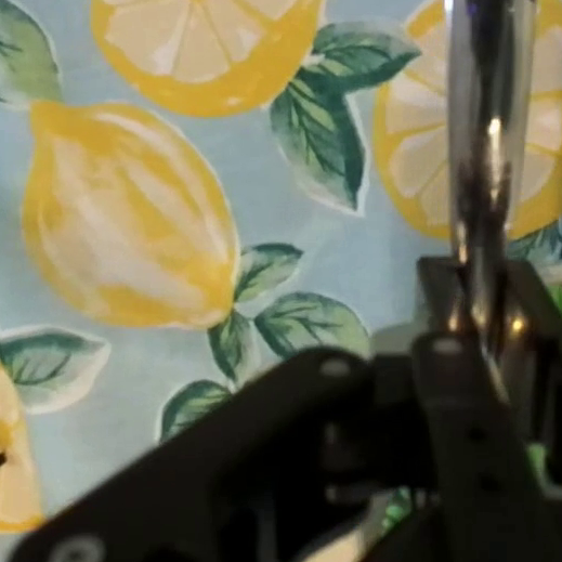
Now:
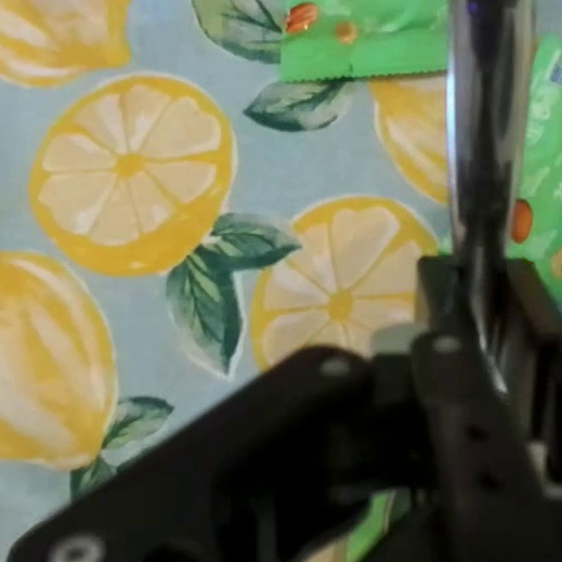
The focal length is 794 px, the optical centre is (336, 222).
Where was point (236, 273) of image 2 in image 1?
[349, 95]
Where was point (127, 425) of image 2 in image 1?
[255, 275]
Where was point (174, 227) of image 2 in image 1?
[268, 51]
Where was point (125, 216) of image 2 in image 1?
[208, 45]
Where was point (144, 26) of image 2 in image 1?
out of view
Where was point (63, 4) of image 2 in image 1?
out of view
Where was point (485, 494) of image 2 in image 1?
on the gripper
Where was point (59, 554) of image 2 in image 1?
on the gripper
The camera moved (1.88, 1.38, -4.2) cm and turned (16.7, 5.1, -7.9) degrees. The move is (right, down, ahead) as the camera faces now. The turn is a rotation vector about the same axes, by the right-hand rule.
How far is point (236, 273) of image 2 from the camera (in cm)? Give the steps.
In image 1: (349, 95)
Lens distortion: small
Corrected for the turn = (349, 95) rotated by (-16.7, -5.1, 7.9) degrees = (279, 326)
Parallax in y = 326 - 273 = 53 px
Pixels from centre = 326 - 222 = 104 px
Depth = (focal length * move down - pixels from centre * move ahead) / parallax = (794 * 1.38 - 104 * (-4.2)) / 53 = (1095.72 - (-436.8)) / 53 = 1532.52 / 53 = 28.9 cm
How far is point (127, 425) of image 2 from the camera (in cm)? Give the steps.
In image 1: (255, 275)
Lens distortion: small
Corrected for the turn = (255, 275) rotated by (-16.7, -5.1, 7.9) degrees = (151, 503)
Parallax in y = 503 - 425 = 78 px
Pixels from centre = 503 - 222 = 281 px
Depth = (focal length * move down - pixels from centre * move ahead) / parallax = (794 * 1.38 - 281 * (-4.2)) / 78 = (1095.72 - (-1180.2)) / 78 = 2275.92 / 78 = 29.2 cm
